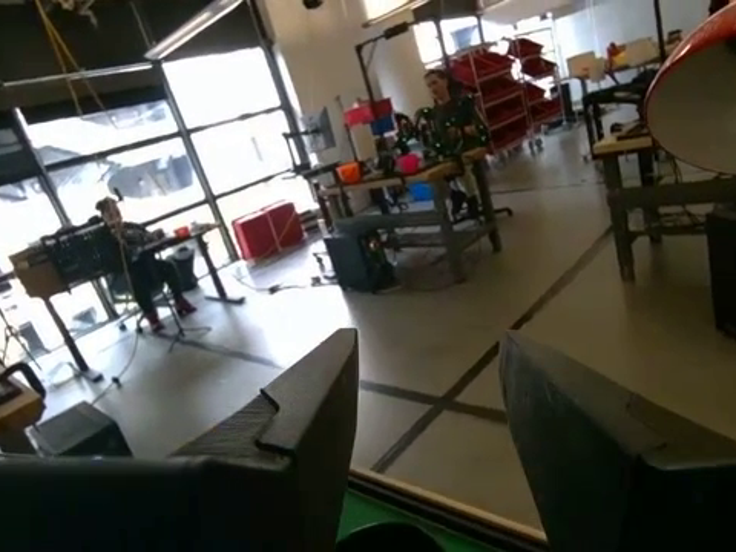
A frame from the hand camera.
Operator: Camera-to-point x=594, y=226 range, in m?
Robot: 3.98
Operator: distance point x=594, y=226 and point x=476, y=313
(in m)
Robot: 1.56
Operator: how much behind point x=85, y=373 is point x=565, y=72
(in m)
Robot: 0.69
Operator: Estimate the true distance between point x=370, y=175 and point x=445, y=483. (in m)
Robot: 2.54
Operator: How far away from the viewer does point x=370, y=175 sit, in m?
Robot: 3.85
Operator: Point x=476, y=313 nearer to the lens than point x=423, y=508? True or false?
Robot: false
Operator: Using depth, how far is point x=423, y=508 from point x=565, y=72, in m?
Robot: 5.14
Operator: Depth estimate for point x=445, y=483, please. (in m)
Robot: 1.86
